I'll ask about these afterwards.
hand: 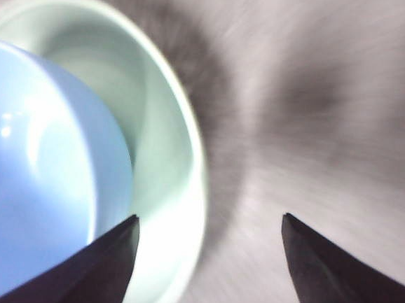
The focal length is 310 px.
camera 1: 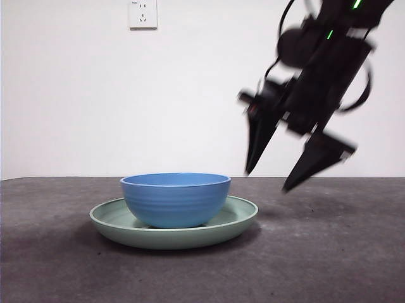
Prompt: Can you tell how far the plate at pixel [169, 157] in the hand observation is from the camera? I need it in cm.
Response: 17.0

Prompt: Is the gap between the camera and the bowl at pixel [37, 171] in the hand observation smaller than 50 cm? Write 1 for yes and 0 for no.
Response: 1

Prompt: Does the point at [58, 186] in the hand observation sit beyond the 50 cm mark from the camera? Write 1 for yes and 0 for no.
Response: 0

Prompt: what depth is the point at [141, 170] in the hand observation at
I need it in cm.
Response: 18.2

